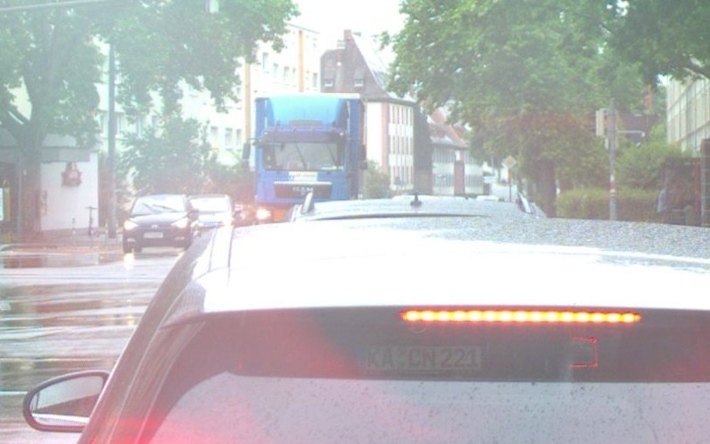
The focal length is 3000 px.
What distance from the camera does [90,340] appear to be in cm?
437

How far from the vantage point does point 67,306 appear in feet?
14.3

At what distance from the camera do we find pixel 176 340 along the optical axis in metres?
4.30

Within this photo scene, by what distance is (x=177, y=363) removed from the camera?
171 inches
